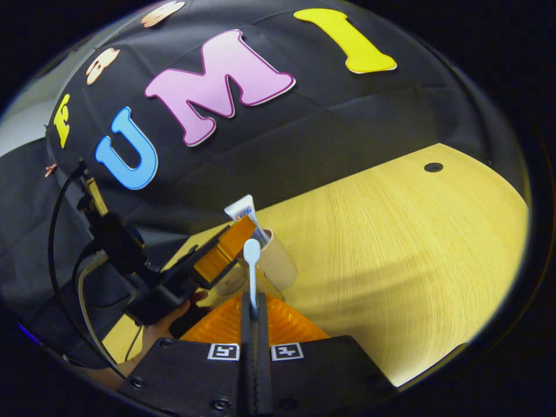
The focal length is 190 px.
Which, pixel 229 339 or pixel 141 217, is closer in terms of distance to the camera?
pixel 229 339

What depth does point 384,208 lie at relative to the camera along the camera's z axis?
0.325m

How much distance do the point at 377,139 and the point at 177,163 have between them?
0.586 metres

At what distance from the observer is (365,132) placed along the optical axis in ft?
1.336

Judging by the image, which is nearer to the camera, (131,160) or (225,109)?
(225,109)

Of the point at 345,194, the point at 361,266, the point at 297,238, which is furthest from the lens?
the point at 345,194

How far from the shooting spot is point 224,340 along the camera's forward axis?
2.71 inches

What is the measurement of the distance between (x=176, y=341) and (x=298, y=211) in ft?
1.501

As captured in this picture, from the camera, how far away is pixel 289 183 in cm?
54.9

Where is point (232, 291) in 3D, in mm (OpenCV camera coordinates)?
(-86, 187, 333)

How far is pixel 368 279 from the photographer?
0.718 ft

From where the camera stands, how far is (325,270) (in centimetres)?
27.6

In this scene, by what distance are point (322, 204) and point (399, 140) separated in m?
0.305

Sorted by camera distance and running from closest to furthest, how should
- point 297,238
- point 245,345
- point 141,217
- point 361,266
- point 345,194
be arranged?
point 245,345, point 361,266, point 297,238, point 345,194, point 141,217

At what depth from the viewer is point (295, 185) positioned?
1.816 ft

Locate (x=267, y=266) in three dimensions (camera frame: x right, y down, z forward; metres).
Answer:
(-0.013, 0.092, 0.252)

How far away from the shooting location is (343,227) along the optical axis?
1.143 feet

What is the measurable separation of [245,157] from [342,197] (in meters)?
0.281

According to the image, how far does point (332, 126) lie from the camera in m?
0.410

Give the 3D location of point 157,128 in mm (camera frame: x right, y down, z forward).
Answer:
(-347, -278, 426)

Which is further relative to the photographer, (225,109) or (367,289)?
(225,109)

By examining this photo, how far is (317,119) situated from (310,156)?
0.118 m

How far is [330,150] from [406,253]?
13.58 inches
